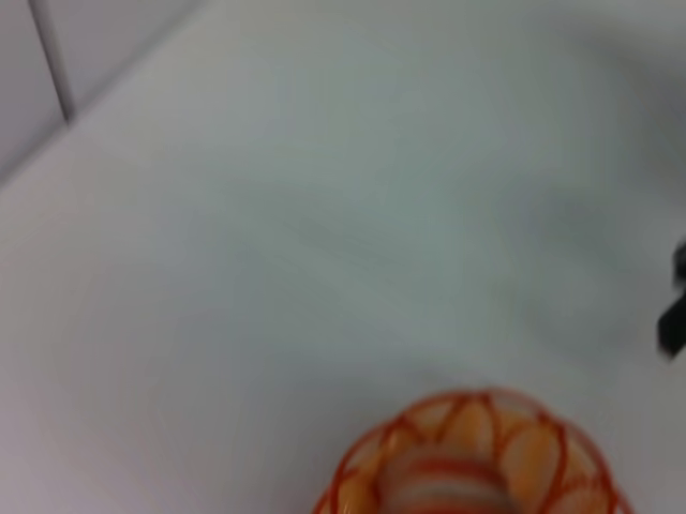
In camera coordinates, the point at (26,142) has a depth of three hundred sixty-two millimetres.
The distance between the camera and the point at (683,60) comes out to five hundred twenty-three millimetres.
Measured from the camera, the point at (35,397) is three hundred seven millimetres away.
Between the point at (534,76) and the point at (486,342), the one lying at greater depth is the point at (534,76).
